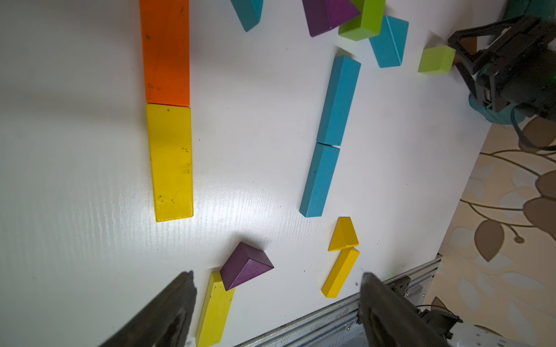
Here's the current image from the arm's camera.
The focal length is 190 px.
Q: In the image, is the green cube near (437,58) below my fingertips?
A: no
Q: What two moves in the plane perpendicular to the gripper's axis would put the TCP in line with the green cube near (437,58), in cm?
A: 22.6 cm to the right, then 10.0 cm up
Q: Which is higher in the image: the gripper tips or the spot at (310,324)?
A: the gripper tips
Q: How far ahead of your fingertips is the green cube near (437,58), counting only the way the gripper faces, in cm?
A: 25.0 cm
